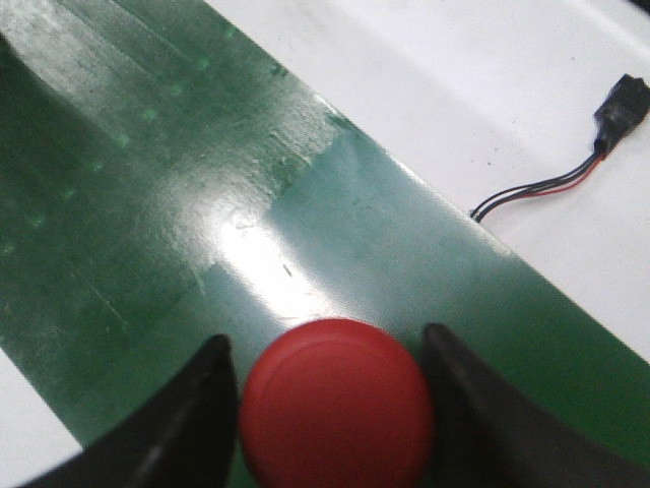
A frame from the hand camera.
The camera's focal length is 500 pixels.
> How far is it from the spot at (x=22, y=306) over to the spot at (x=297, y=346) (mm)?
125 mm.
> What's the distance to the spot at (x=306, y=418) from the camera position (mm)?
100 mm.
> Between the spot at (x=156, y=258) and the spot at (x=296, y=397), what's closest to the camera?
The spot at (x=296, y=397).
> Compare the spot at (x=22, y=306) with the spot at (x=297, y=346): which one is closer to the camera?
The spot at (x=297, y=346).
